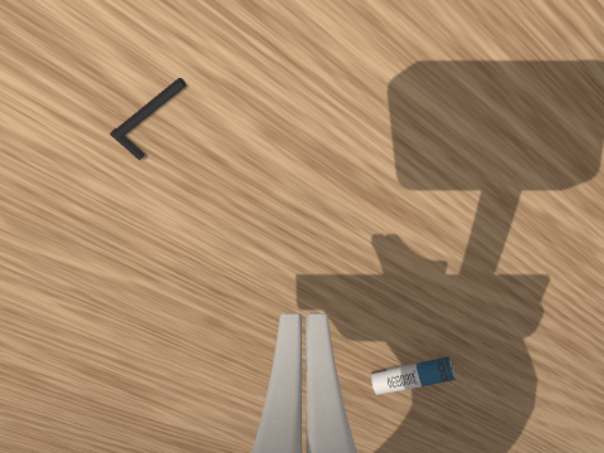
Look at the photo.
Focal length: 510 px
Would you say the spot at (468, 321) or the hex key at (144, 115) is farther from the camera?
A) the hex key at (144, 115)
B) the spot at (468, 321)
B)
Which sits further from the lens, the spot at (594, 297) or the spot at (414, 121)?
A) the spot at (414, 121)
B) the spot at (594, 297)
B)
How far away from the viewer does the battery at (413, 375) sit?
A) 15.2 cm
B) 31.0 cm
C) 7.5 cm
B)
